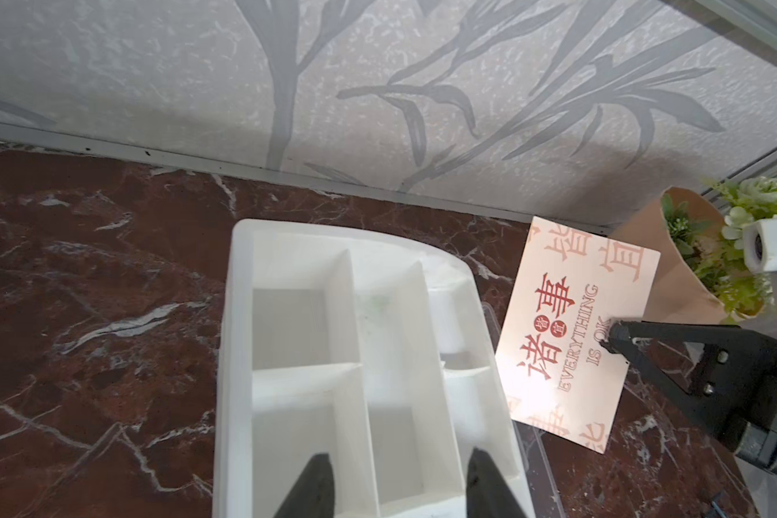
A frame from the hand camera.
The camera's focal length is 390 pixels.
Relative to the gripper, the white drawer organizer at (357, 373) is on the left.
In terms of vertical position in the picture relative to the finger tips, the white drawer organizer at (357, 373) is further up.
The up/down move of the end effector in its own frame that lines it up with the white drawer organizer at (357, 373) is 49 mm down.
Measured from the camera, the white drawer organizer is 192 mm away.
